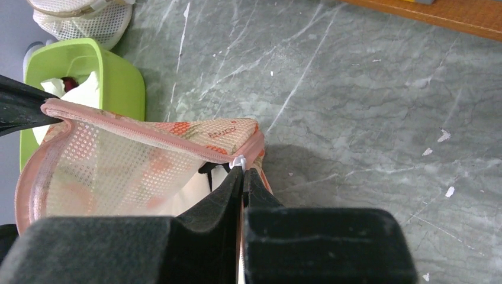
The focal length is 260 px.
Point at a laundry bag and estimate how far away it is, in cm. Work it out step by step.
Position in the image: (113, 165)
Endpoints: (25, 166), (264, 139)
Apparent span = sqrt((264 - 25)^2 + (166 - 139)^2) = 241 px
Physical span ≈ 15.0 cm
Distance = focal length * physical span / apparent span = 260 * 15.0 / 241 = 16.2 cm
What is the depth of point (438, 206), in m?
0.189
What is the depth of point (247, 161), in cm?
16.0
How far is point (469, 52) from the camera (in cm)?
18.1
